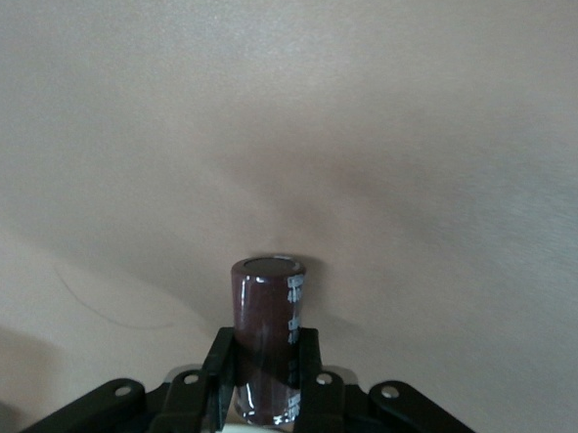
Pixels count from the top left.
Estimate the distance between the camera and the upright dark brown capacitor seen at [267, 333].
A) 0.142 m B) 0.069 m C) 0.033 m
A) 0.142 m
How far does the surface at [11, 54] sit from the upright dark brown capacitor seen at [267, 333]?
A) 0.155 m B) 0.040 m C) 0.079 m
A) 0.155 m
Depth to the surface at [363, 5], please.
A) 0.062 m B) 0.135 m
B) 0.135 m
What distance is the surface at [11, 54] from the camera at?
A) 0.088 m B) 0.157 m
B) 0.157 m
Length of the straight line joining the surface at [310, 34] and the surface at [363, 5]?
0.021 m.
How far is the surface at [310, 34] from me, looking through this camera?
A) 0.265 m B) 0.502 m C) 0.074 m D) 0.140 m
D) 0.140 m
